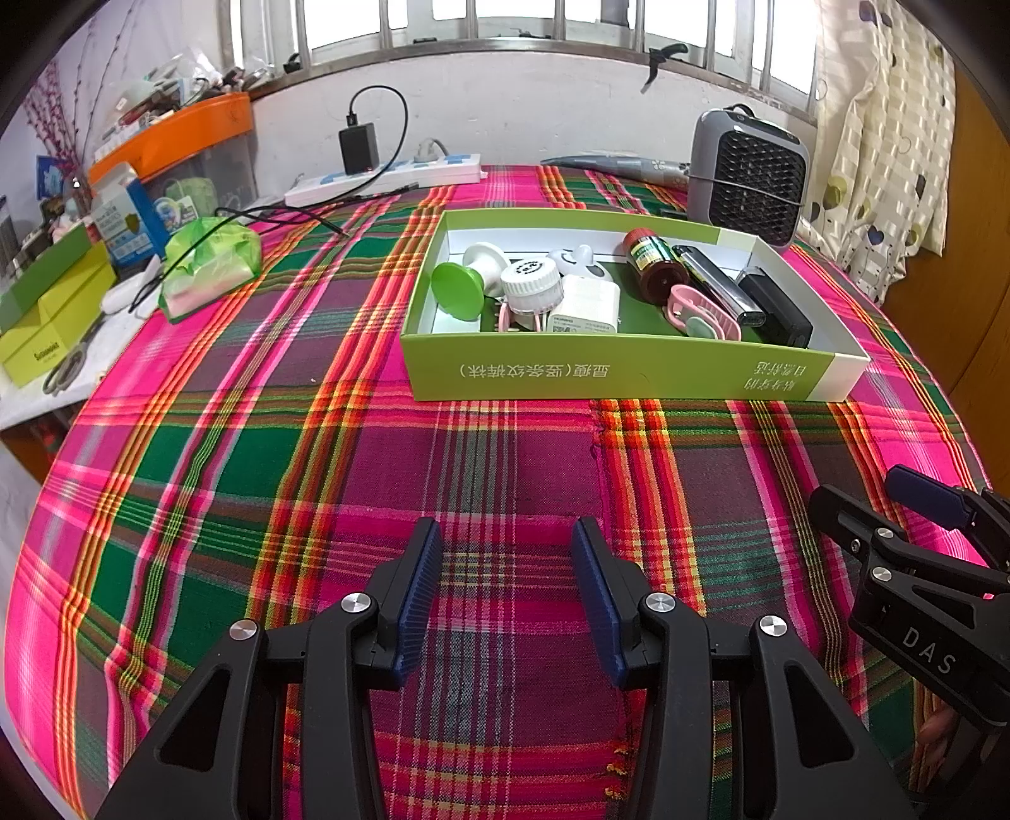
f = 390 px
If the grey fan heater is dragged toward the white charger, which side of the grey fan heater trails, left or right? right
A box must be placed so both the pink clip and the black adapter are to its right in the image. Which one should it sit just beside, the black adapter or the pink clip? the black adapter
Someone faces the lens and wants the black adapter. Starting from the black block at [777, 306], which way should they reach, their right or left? right
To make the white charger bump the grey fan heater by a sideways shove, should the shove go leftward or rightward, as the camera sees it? rightward
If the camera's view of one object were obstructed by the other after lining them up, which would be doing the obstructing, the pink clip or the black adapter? the pink clip
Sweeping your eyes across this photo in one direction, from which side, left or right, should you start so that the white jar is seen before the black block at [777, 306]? left
